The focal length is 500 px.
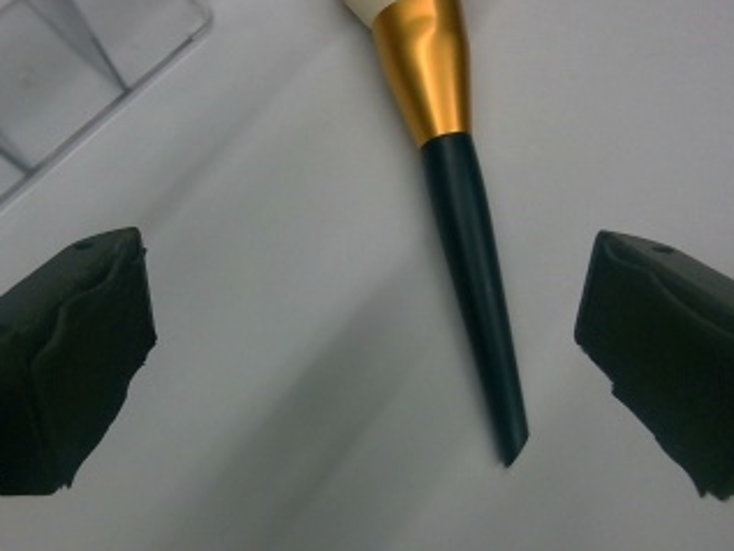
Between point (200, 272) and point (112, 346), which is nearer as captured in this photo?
point (112, 346)

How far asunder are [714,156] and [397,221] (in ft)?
0.370

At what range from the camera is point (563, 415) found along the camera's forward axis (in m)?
0.156

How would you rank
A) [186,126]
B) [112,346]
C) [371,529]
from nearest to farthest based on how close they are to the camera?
1. [112,346]
2. [371,529]
3. [186,126]

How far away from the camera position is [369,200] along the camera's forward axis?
164mm

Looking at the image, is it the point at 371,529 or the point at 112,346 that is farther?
the point at 371,529

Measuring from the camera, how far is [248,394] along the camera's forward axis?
0.147 m

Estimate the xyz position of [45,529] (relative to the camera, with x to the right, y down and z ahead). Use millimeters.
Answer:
(-91, 72, 134)

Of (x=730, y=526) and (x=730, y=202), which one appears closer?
(x=730, y=526)

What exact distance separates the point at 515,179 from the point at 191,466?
0.446 ft

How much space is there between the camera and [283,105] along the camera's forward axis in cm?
16.8

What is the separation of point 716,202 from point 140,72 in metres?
0.198

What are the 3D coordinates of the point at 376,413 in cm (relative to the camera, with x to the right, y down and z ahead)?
(0.2, 4.1, 15.0)

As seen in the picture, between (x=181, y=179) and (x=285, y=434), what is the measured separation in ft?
0.286

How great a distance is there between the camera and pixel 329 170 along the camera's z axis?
16.5 cm

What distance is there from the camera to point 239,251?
6.16 inches

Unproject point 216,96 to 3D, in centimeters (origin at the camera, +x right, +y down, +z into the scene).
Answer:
(-5.1, -6.1, 16.7)

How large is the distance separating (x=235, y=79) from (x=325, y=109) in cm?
3.3

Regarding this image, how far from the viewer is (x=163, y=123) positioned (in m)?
0.163

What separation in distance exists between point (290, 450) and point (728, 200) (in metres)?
0.166

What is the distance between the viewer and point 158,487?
5.48 inches

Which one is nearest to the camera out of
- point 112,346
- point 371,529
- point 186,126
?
point 112,346

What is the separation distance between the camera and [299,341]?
6.00 inches
